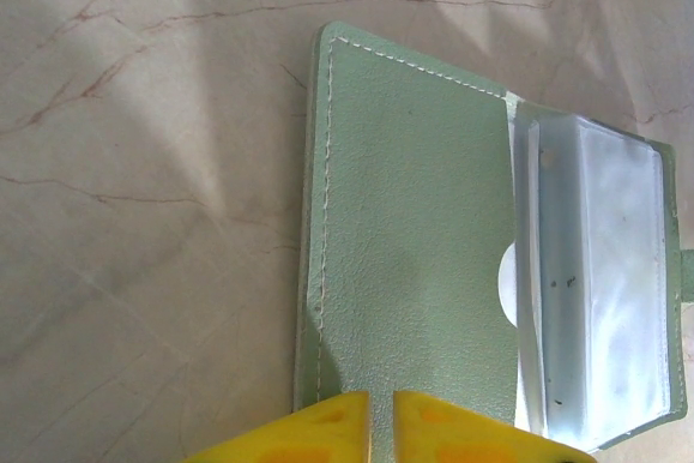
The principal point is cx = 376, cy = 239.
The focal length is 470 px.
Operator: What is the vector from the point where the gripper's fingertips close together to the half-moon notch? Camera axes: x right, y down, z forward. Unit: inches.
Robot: 1.4, -0.9, 1.3
